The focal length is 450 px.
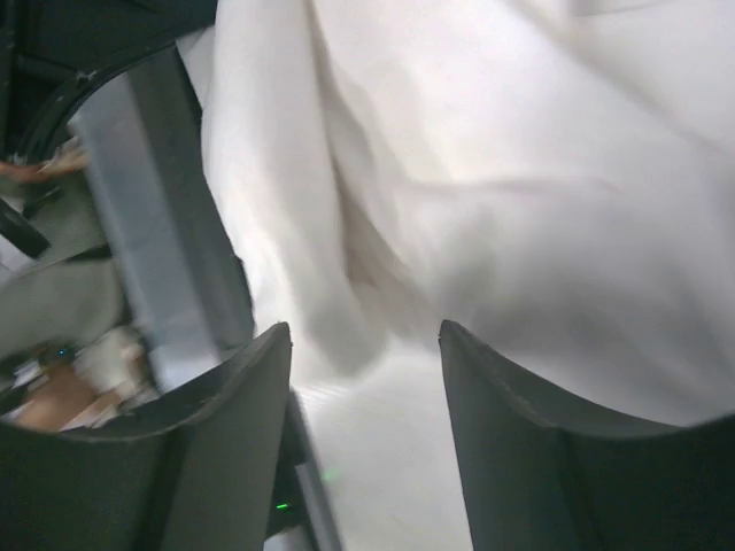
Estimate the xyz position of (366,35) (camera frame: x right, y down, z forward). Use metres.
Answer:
(0.001, -0.085, 0.155)

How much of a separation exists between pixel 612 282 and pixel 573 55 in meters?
0.056

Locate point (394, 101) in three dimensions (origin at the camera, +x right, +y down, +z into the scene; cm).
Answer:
(1.1, -6.1, 15.4)

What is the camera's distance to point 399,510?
9.40 inches

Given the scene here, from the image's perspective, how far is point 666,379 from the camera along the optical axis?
10.8cm

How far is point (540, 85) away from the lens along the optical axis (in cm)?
11.2

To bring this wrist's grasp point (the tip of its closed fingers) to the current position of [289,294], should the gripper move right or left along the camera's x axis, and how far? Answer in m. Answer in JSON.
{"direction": "left", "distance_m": 0.026}

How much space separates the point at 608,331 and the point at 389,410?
0.405ft

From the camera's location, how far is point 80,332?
1.049 meters

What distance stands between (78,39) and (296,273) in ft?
0.426

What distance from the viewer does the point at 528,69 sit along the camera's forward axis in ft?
0.372

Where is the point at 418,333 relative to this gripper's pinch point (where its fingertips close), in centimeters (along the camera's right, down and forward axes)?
(2.3, 0.5, 3.0)

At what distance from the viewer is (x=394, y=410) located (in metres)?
0.212

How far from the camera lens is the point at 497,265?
139mm

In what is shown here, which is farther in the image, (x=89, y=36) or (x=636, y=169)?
(x=89, y=36)

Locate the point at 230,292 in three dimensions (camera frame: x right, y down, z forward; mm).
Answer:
(-113, 12, 377)

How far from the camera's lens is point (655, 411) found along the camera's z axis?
11.2 centimetres

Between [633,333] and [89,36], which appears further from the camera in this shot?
[89,36]

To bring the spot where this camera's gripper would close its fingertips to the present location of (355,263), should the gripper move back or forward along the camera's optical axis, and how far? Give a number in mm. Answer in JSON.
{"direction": "forward", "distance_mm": 52}

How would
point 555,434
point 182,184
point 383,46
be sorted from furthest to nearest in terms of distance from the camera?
point 182,184 > point 383,46 > point 555,434

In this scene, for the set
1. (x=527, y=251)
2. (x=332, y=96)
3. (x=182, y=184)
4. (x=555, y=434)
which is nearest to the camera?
(x=555, y=434)

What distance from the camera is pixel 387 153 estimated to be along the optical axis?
163mm

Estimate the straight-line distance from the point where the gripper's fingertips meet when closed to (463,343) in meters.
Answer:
0.040

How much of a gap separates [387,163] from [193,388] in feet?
0.353

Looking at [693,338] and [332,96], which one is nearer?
[693,338]

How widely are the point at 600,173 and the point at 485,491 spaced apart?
0.079m

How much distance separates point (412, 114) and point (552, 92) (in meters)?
0.050
